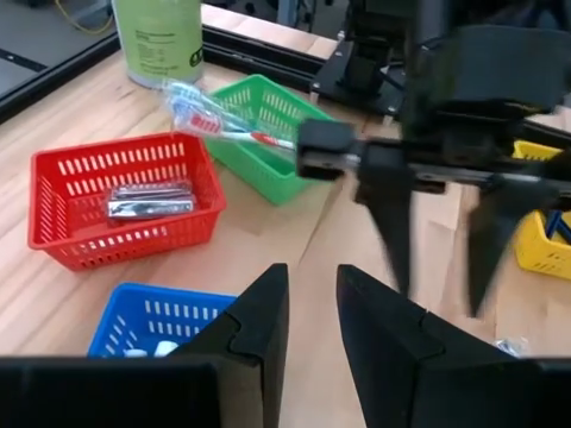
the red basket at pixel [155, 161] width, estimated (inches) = 6.0
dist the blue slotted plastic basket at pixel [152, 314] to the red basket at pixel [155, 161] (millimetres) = 171
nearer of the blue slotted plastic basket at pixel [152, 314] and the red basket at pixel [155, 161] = blue slotted plastic basket
